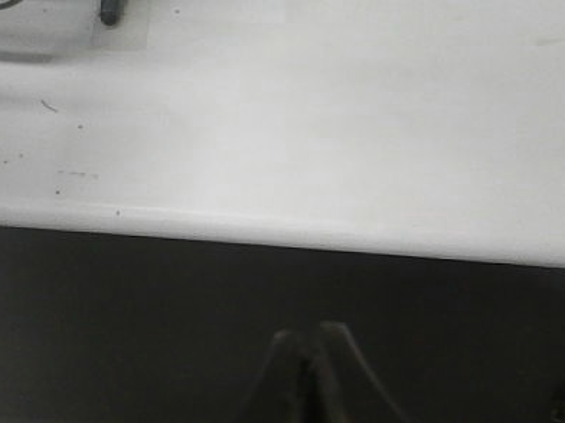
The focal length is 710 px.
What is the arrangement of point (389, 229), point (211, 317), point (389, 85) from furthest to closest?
point (211, 317) → point (389, 85) → point (389, 229)

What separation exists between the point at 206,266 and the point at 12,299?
30.8 cm

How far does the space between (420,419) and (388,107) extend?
0.713m

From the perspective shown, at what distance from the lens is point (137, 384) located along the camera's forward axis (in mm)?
1020

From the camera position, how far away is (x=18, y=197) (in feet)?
1.174

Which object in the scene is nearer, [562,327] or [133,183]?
[133,183]

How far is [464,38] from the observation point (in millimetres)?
392

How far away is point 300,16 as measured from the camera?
39.7 cm

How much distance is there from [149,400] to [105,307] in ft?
0.490

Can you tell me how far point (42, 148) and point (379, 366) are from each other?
0.736 m

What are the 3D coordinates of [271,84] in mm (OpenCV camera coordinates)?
(-6, -69, 381)

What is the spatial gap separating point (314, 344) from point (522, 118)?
0.298m

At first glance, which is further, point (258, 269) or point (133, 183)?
point (258, 269)

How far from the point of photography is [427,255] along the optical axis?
1.166ft

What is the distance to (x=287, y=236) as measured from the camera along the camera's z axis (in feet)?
1.165

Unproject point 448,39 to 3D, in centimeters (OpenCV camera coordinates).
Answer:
(9.3, -9.6, 39.1)

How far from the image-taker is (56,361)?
1.032m

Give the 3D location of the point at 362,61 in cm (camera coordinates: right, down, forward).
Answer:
(4.4, -8.3, 38.6)

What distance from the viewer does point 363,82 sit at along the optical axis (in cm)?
38.2

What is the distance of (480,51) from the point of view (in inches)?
15.30

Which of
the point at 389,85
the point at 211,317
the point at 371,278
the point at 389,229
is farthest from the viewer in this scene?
the point at 211,317

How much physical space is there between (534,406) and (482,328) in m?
0.122

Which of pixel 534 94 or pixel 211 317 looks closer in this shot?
pixel 534 94
